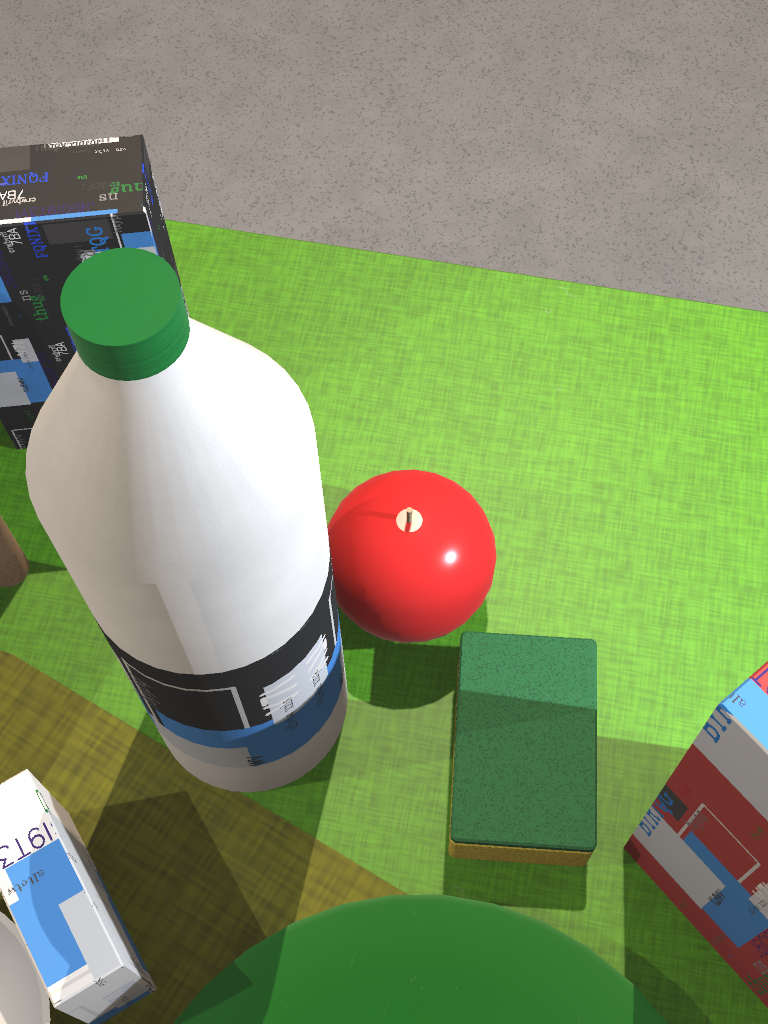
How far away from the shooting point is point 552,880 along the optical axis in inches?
22.35

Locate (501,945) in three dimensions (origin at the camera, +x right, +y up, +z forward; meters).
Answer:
(0.048, -0.177, 0.538)

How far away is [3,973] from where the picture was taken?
1.787 feet

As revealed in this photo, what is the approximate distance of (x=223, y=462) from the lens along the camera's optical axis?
364 mm

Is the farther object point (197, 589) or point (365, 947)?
point (365, 947)

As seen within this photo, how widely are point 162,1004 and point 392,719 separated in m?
0.156

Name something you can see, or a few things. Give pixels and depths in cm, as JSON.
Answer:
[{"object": "box", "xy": [64, 907], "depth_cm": 49.4}]

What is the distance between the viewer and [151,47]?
2.010 metres

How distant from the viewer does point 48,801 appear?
53.1cm

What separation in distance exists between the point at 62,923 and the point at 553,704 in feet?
0.718

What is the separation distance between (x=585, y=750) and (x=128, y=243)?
0.283m

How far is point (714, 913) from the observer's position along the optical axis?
524 mm

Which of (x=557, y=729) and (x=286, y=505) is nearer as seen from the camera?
(x=286, y=505)

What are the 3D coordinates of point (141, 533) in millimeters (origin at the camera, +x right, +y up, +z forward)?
(-68, -6, 369)

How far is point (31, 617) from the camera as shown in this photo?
627 mm

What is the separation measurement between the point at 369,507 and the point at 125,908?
7.94 inches

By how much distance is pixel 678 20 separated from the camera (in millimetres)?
2017
